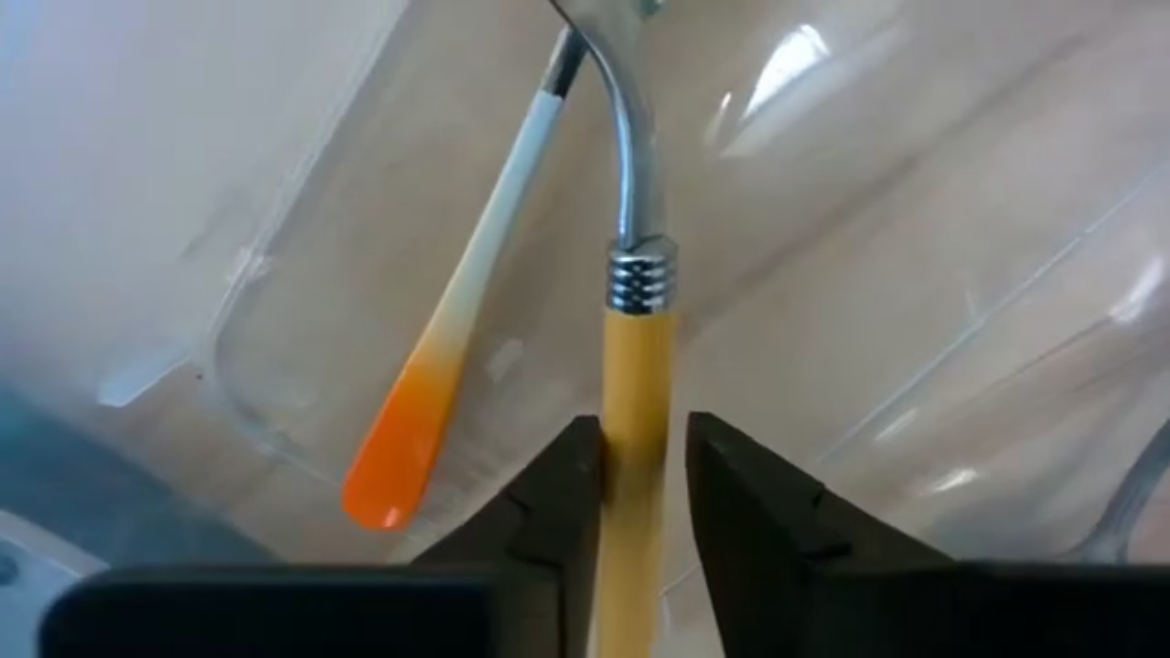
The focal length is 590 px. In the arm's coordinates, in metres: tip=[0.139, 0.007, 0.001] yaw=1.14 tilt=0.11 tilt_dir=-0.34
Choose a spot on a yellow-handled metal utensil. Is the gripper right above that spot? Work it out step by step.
Yellow-handled metal utensil: at (637, 357)
Spot straight below the gripper: (644, 437)
Gap right in the picture: about -0.002 m
Gap up in the picture: about 0.022 m
Picture right, in the arm's axes = (cos(yaw), sin(yaw)) = (cos(1.14), sin(1.14)) = (0.418, 0.909)
Picture up, in the arm's axes = (-sin(yaw), cos(yaw)) = (-0.909, 0.418)
Move = gap right * picture right + gap up * picture up = -0.002 * (0.418, 0.909) + 0.022 * (-0.909, 0.418) = (-0.021, 0.007) m
New position = tip + move = (0.139, 0.007) + (-0.021, 0.007) = (0.118, 0.014) m
Length of the move = sqrt((-0.021)^2 + 0.007^2) = 0.022 m
Lined up (within 0.02 m)? 0.022 >= 0.02, so no
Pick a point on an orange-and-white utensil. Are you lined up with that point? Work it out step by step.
Orange-and-white utensil: at (457, 313)
Spot straight below the gripper: (644, 437)
Gap right in the picture: about -0.036 m
Gap up in the picture: about 0.020 m
Picture right, in the arm's axes = (cos(yaw), sin(yaw)) = (cos(1.14), sin(1.14)) = (0.418, 0.909)
Picture up, in the arm's axes = (-sin(yaw), cos(yaw)) = (-0.909, 0.418)
Move = gap right * picture right + gap up * picture up = -0.036 * (0.418, 0.909) + 0.020 * (-0.909, 0.418) = (-0.033, -0.024) m
New position = tip + move = (0.139, 0.007) + (-0.033, -0.024) = (0.106, -0.017) m
Length of the move = sqrt((-0.033)^2 + (-0.024)^2) = 0.041 m
Lined up (within 0.02 m)? 0.041 >= 0.02, so no
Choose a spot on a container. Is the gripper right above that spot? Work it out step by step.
Container: at (275, 357)
Spot straight below the gripper: (644, 437)
Gap right in the picture: about -0.074 m
Gap up in the picture: about 0.009 m
Picture right, in the arm's axes = (cos(yaw), sin(yaw)) = (cos(1.14), sin(1.14)) = (0.418, 0.909)
Picture up, in the arm's axes = (-sin(yaw), cos(yaw)) = (-0.909, 0.418)
Move = gap right * picture right + gap up * picture up = -0.074 * (0.418, 0.909) + 0.009 * (-0.909, 0.418) = (-0.039, -0.064) m
New position = tip + move = (0.139, 0.007) + (-0.039, -0.064) = (0.100, -0.057) m
Length of the move = sqrt((-0.039)^2 + (-0.064)^2) = 0.075 m
Lined up (within 0.02 m)? 0.075 >= 0.02, so no
